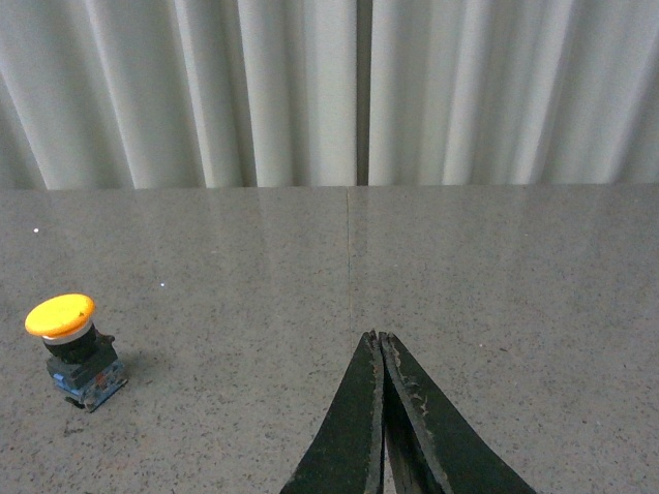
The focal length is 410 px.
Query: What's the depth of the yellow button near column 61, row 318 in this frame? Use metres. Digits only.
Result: 0.259
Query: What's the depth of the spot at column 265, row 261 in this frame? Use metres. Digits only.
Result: 0.456
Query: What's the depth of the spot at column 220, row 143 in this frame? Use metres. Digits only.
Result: 0.635
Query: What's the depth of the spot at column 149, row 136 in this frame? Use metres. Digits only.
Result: 0.625
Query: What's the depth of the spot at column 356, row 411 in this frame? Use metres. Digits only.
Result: 0.070
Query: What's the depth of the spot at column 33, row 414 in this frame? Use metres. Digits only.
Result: 0.285
